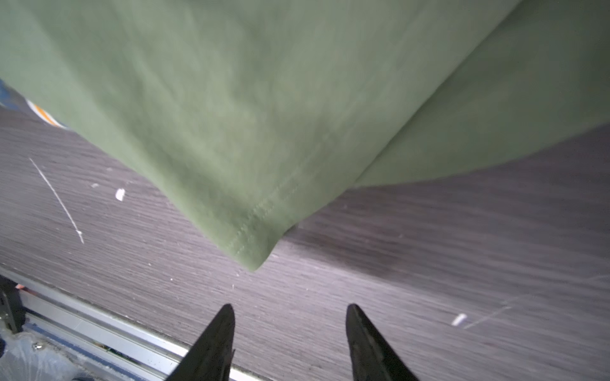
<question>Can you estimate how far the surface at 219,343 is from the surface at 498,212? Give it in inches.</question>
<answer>4.9 in.</answer>
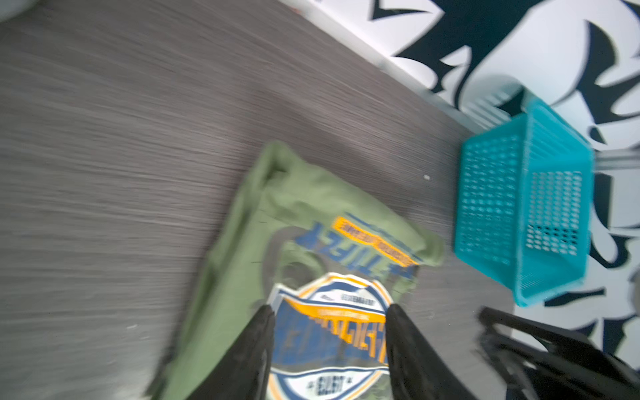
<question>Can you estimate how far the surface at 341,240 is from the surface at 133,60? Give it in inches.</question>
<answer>8.3 in.</answer>
